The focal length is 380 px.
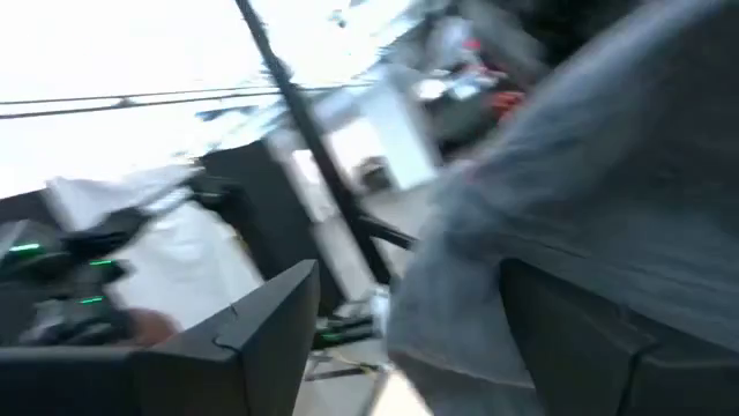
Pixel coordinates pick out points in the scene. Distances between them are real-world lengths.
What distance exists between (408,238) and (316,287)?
22.74 inches

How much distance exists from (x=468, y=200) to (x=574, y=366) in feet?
0.144

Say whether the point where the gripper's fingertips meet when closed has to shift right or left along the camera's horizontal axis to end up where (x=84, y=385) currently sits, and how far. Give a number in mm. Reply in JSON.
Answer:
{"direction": "left", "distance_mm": 37}

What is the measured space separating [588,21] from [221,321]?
0.198 meters

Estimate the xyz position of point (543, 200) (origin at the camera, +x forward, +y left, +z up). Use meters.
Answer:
(0.088, -0.041, 0.002)

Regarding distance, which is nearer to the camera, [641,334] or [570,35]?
[641,334]

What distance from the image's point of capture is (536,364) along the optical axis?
8.6 centimetres

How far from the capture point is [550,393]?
8.0 cm

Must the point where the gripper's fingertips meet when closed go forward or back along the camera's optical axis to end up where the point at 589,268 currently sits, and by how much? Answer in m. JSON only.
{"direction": "back", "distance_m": 0.023}

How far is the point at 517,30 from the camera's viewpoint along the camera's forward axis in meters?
0.192

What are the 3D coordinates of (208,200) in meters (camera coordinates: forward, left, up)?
(0.735, 0.323, 0.020)

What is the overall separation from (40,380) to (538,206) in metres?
0.091

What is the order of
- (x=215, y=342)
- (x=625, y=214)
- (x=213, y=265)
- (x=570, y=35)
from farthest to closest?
1. (x=213, y=265)
2. (x=570, y=35)
3. (x=625, y=214)
4. (x=215, y=342)

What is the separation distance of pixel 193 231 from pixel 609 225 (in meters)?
2.647

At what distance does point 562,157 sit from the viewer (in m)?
0.085

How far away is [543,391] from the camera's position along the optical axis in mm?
83

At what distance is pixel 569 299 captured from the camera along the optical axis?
7.5cm

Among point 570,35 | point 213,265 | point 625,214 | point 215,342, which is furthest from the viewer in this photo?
point 213,265

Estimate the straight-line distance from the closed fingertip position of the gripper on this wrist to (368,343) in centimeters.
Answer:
64.9

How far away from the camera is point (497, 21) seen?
0.206m

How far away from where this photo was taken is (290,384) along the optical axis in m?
0.081

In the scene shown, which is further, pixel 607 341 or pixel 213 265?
pixel 213 265

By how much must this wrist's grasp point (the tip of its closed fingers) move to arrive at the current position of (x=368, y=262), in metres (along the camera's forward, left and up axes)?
(0.587, 0.013, -0.080)

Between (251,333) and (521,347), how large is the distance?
66 mm

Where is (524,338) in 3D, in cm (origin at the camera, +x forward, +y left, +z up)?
(9.0, -3.8, -3.1)

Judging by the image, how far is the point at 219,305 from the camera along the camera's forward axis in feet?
7.896

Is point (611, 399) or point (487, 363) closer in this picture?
point (611, 399)
